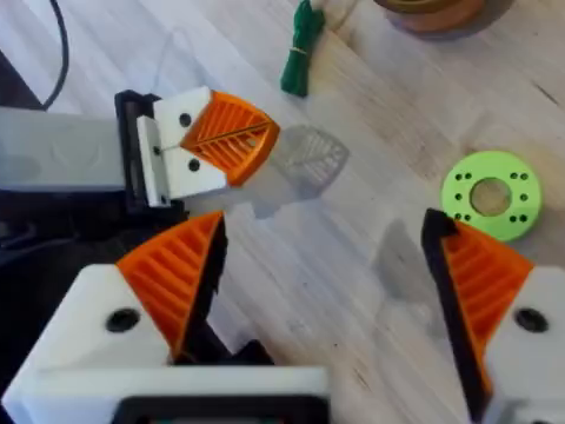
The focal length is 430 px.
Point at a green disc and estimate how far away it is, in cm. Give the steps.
Position in the image: (485, 166)
Opposite edges: (451, 171), (538, 213)
Apparent size = √((538 - 451)² + (213 - 171)²) = 97 px
Physical size ≈ 8.5 cm
Distance = focal length × physical size / apparent size = 430 × 8.5 / 97 = 37.7 cm
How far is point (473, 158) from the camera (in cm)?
41.0
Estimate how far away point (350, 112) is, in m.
0.47
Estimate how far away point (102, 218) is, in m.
0.35
